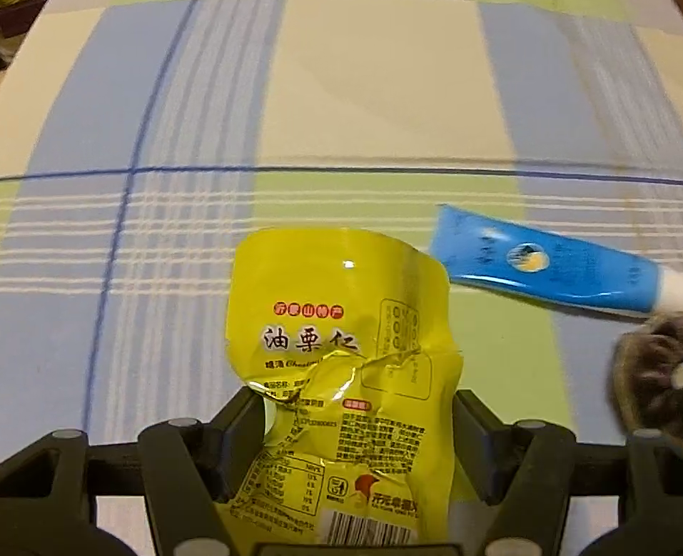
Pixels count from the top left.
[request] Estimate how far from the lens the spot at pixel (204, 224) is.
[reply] 26.7 cm
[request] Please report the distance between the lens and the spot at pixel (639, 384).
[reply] 19.7 cm
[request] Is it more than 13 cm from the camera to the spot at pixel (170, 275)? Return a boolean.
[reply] true
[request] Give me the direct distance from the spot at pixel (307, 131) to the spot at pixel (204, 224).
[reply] 8.2 cm
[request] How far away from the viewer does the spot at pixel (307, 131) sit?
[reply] 29.8 cm
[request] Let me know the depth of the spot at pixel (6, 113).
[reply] 30.4 cm
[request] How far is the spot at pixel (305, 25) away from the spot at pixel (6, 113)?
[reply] 22.0 cm
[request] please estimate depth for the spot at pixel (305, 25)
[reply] 34.4 cm
